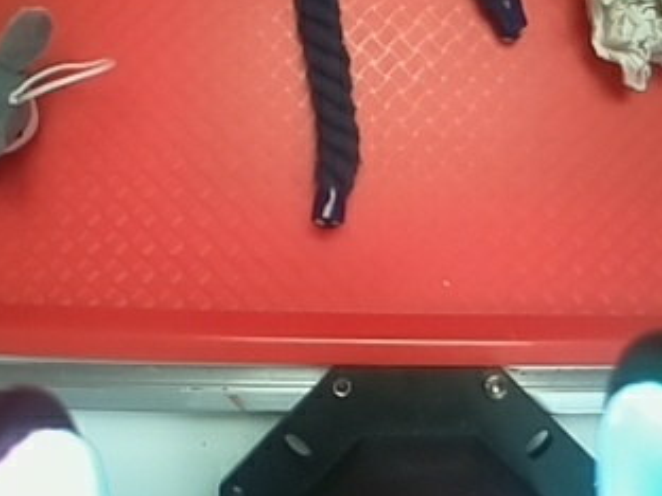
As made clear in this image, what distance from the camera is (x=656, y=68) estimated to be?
28.7 centimetres

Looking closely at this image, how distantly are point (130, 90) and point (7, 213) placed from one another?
7.3cm

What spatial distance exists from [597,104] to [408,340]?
0.127m

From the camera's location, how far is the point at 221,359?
0.287 m

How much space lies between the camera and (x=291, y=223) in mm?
291

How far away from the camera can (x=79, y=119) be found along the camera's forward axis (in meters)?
0.292

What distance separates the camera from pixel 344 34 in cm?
28.8

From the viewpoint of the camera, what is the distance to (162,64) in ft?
0.952

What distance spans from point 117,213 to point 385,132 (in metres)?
0.116

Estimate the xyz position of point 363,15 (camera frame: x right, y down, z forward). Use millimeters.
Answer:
(14, -97, 288)

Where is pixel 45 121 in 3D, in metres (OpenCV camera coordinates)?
(-0.120, -0.052, 0.292)

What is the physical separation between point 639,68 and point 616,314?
10.2 cm

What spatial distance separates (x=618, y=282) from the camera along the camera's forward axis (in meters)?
0.290

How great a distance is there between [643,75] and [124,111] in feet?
0.701

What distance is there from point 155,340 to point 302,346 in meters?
0.059

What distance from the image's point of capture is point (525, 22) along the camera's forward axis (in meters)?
0.281

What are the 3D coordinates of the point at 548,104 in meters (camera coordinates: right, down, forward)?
(0.091, -0.060, 0.288)

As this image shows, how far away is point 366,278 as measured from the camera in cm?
29.1
